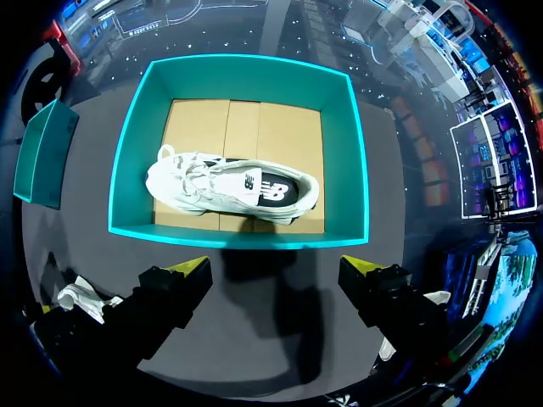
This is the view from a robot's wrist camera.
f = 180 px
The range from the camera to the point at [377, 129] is 0.430 m.
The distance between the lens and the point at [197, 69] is 0.245 m.
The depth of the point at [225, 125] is 0.346 m.
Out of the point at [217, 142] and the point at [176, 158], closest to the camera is the point at [176, 158].
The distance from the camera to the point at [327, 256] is 0.359 m.
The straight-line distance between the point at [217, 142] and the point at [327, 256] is 0.330 m.
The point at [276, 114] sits 0.369 m from the camera.
